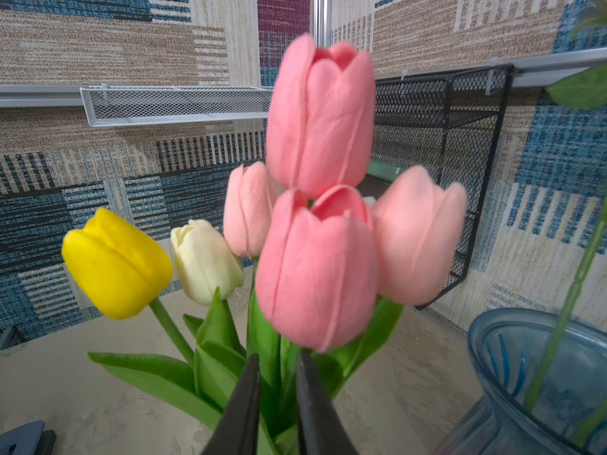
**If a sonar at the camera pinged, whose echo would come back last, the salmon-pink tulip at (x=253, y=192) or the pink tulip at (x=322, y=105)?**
The salmon-pink tulip

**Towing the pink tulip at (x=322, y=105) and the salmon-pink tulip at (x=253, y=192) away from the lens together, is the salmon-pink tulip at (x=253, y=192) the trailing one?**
No

